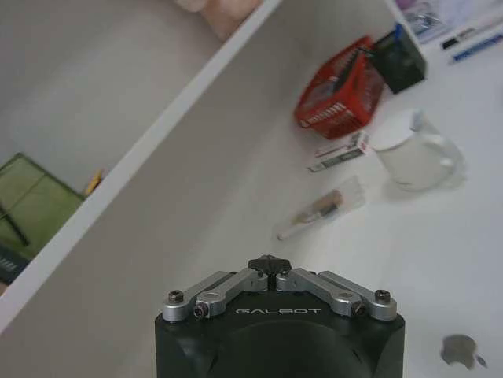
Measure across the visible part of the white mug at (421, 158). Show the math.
True size: about 11.7 cm
Endpoints: (391, 118), (439, 182)
Size in the image = sqrt((439 - 391)^2 + (182 - 118)^2) = 80 px
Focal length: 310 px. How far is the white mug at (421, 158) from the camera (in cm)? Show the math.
Distance = focal length * true size / size in the image = 310 * 11.7 / 80 = 45.3 cm
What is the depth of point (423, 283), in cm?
36.8
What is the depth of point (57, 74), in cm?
50.6
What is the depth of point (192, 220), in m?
0.599
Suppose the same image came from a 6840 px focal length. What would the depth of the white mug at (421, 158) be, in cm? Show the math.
Distance = focal length * true size / size in the image = 6840 * 11.7 / 80 = 1000.4 cm
